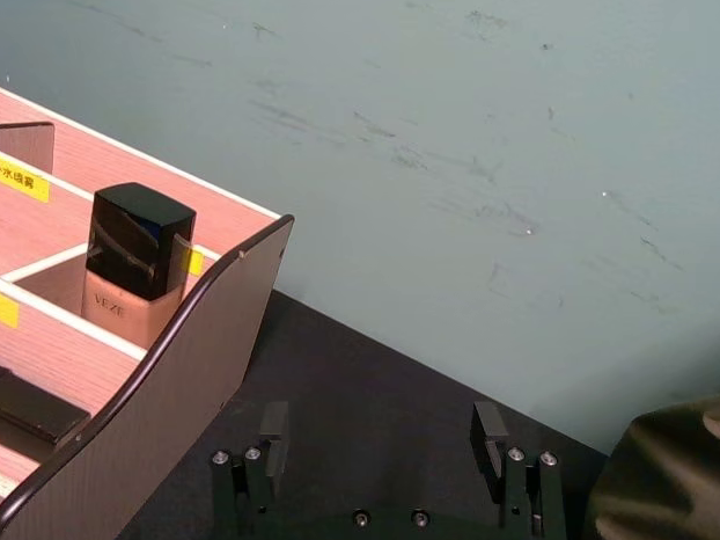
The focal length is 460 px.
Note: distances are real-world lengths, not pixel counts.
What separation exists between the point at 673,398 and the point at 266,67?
47.2 cm

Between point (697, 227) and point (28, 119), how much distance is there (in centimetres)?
48.5

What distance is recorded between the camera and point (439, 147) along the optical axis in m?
0.387

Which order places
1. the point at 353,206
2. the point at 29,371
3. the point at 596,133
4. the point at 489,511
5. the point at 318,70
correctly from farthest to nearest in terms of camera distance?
the point at 353,206 → the point at 318,70 → the point at 596,133 → the point at 489,511 → the point at 29,371

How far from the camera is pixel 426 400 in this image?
0.393 meters

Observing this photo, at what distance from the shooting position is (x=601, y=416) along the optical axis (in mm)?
434

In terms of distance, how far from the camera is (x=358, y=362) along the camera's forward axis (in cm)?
40.7

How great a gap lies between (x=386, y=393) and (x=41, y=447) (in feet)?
0.830

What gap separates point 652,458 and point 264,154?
14.95 inches

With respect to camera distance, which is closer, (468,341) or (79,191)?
(79,191)

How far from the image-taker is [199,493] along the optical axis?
0.250m

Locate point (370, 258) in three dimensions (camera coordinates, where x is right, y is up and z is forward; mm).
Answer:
(11, 11, 441)

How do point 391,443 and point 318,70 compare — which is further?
point 318,70

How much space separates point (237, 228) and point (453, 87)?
0.700 feet

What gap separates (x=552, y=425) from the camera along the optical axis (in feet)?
1.480

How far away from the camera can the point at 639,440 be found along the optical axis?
266mm

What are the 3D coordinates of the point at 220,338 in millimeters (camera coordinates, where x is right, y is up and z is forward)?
(-73, -36, 238)

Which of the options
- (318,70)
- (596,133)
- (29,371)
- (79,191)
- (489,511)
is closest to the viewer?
(29,371)

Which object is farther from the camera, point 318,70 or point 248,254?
point 318,70

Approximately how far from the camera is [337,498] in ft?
0.908

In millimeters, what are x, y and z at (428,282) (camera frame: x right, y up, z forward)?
(65, -12, 433)

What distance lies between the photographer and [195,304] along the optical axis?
0.612 feet

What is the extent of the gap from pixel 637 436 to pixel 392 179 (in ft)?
0.871
